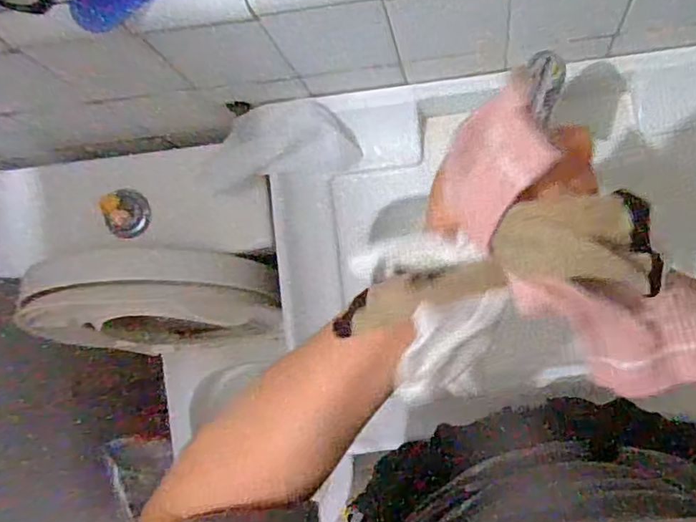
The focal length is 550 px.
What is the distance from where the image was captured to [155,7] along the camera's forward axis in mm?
503

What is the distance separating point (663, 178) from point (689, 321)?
36.9 cm

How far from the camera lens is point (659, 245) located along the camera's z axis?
595 millimetres

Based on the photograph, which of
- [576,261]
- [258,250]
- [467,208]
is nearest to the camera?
[576,261]

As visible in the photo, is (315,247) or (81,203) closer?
(315,247)

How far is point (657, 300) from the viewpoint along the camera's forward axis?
11.22 inches

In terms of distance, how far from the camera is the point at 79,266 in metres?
0.744

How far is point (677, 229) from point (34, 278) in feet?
2.498

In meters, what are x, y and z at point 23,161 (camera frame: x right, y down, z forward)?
(-0.358, -0.110, 0.714)

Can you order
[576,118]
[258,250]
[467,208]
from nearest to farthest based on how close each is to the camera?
[467,208], [576,118], [258,250]

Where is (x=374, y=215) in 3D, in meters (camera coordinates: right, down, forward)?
(0.036, -0.052, 0.658)

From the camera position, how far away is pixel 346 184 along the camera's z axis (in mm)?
660

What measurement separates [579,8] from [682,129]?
189 mm

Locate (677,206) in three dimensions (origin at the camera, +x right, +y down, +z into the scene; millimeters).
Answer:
(378, -64, 584)

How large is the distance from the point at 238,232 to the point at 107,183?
159 millimetres

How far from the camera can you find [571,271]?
252 millimetres

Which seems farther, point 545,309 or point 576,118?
point 576,118

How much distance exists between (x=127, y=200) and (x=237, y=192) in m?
0.131

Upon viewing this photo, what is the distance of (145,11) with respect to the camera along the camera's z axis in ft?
1.657

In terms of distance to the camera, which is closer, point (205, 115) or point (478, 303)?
point (478, 303)

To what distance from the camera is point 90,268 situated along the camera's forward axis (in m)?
0.745

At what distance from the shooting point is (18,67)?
24.43 inches

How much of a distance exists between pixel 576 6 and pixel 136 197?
0.532m
